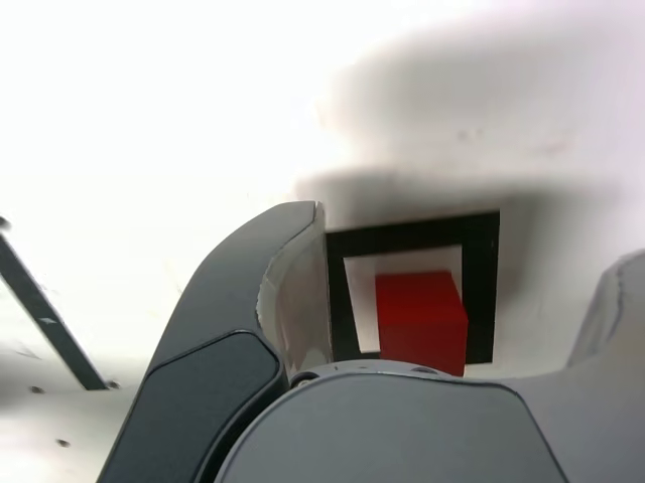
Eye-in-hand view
farther from viewpoint the surface at (164, 321) vs the surface at (257, 213): The surface at (164, 321)
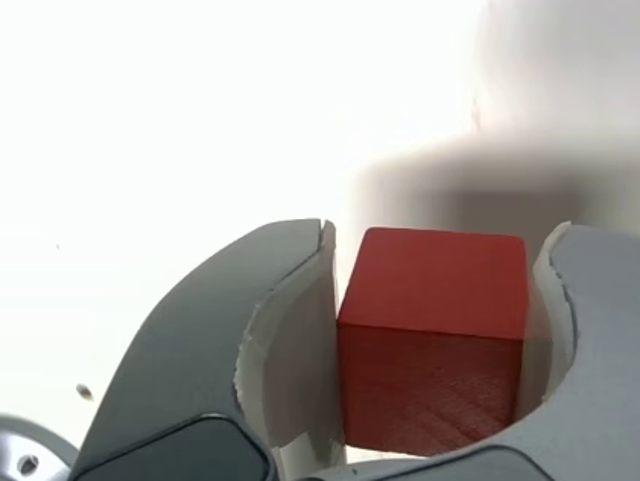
farther from viewpoint the surface at (359, 171) vs the surface at (139, 358): The surface at (359, 171)
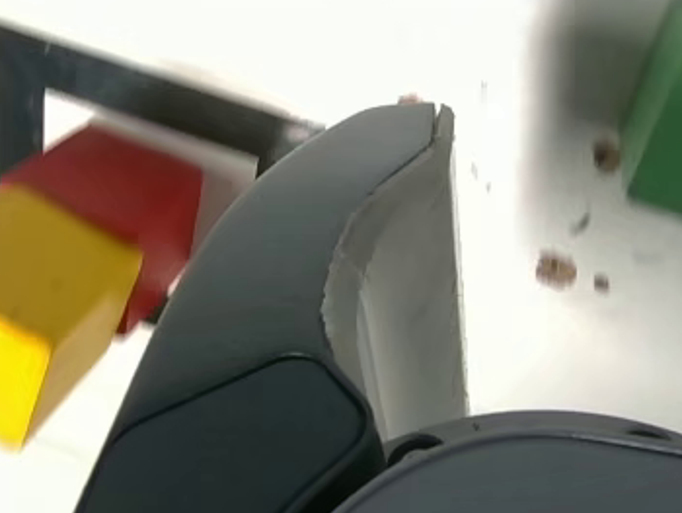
farther from viewpoint the surface at (306, 344) vs the surface at (156, 77): The surface at (156, 77)
